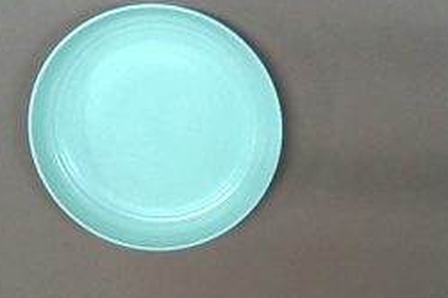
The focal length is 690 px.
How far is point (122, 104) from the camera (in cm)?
55.7
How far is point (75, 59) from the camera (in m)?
0.541
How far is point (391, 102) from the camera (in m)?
0.563
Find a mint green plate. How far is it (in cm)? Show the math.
Position in the image: (152, 111)
Edge pixels: (29, 126), (281, 126)
Size in the image = 281 - 29 = 252 px
Real size ≈ 19.8 cm
Distance from the camera = focal length × real size / size in the image = 690 × 19.8 / 252 = 54.2 cm
